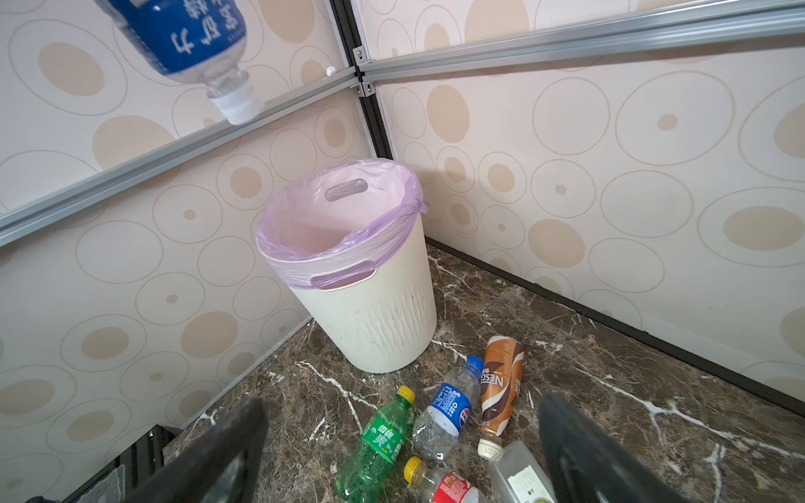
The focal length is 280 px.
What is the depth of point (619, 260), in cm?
47.1
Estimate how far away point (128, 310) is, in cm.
50.2
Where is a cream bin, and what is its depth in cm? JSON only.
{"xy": [370, 313], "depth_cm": 42.7}
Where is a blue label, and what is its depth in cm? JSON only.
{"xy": [187, 39], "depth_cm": 16.2}
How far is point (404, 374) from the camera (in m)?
0.533
